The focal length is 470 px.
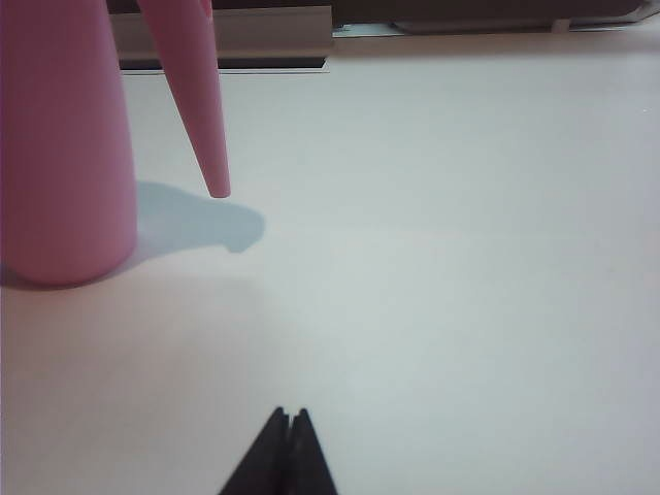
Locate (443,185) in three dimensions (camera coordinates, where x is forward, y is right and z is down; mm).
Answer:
(380, 88, -49)

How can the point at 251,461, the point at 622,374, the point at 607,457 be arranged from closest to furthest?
the point at 251,461 < the point at 607,457 < the point at 622,374

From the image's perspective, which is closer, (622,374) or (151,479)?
(151,479)

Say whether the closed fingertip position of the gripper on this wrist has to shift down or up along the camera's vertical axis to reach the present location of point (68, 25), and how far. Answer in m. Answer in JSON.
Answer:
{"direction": "up", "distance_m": 0.142}

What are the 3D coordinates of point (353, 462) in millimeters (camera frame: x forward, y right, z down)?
(206, 8, 95)

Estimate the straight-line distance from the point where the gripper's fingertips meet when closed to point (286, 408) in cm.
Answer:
14.1

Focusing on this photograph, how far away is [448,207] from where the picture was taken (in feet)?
1.16

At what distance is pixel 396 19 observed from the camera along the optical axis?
71.4 cm

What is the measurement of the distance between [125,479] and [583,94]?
1.754 feet

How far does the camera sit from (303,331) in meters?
0.27

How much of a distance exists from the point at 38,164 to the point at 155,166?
19.1 centimetres

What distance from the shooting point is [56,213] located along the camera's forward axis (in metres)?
0.28

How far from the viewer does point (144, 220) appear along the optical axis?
37.1 cm

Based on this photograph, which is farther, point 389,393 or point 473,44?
point 473,44

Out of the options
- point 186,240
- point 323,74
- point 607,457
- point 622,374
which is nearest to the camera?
point 607,457

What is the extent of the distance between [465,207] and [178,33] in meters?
0.23

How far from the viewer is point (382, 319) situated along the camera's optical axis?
0.27m

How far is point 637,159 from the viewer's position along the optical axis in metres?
0.39

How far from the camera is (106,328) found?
0.922 ft

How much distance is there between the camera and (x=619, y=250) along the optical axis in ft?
1.00

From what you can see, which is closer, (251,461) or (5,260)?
(251,461)

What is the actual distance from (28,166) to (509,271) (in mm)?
283

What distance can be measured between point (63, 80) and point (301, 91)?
1.199 feet

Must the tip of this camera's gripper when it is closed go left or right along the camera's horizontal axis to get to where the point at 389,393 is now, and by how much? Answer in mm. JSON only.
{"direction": "right", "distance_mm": 35}

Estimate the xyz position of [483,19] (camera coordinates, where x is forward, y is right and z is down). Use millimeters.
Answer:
(698, 218, -336)

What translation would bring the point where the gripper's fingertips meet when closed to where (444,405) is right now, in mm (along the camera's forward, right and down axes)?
(129, 61, 39)

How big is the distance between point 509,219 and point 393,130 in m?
0.17
